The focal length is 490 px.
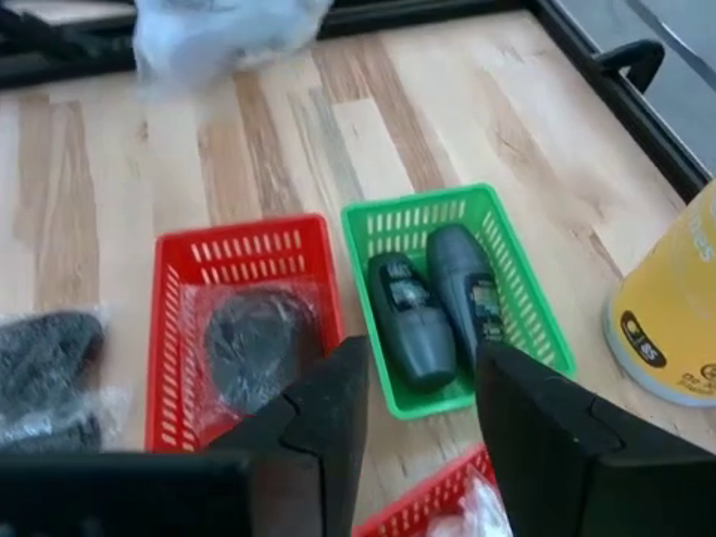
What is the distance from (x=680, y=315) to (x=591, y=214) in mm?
159

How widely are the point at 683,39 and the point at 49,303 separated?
2.49 m

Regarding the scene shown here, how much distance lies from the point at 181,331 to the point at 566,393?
0.29m

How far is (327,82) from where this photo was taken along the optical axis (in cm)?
50.0

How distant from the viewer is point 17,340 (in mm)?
339

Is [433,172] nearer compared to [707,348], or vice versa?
[707,348]

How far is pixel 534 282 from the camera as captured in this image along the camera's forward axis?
0.31 metres

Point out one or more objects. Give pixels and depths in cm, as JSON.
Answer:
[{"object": "green basket", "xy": [533, 284], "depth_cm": 30.7}, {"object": "red basket", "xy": [182, 255], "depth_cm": 33.7}]

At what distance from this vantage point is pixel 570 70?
20.13 inches

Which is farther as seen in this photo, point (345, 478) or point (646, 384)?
point (646, 384)

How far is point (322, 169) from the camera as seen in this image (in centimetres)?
43.6

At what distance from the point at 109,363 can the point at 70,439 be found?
55 mm

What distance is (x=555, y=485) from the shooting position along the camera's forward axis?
0.07 metres

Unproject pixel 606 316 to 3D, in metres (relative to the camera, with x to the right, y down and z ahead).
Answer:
(0.181, 0.035, 0.346)

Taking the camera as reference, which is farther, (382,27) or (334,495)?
(382,27)

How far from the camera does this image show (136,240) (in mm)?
395

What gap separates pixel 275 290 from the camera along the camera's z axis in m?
0.35

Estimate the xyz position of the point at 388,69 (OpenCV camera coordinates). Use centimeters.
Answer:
(3.3, -21.1, 51.2)
